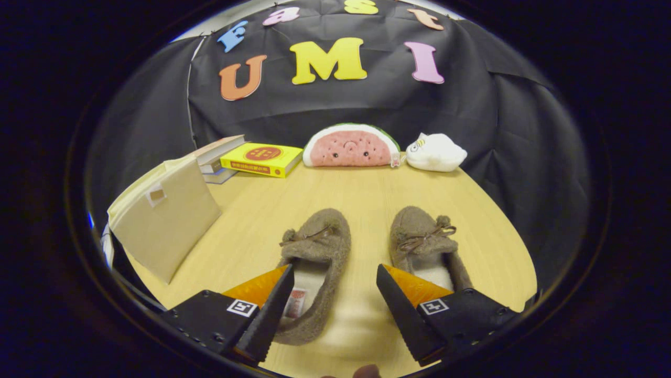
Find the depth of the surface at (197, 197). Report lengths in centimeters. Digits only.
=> 26.0
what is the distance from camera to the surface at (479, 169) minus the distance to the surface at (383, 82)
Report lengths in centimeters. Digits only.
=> 16.1
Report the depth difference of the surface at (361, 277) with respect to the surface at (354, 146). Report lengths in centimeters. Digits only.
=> -28.5
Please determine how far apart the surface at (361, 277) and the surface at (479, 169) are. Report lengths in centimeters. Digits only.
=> 104.2
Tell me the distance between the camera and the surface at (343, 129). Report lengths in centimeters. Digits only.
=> 48.5
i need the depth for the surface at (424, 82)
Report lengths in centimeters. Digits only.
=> 56.6
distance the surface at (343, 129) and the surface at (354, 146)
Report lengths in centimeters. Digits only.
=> 6.9
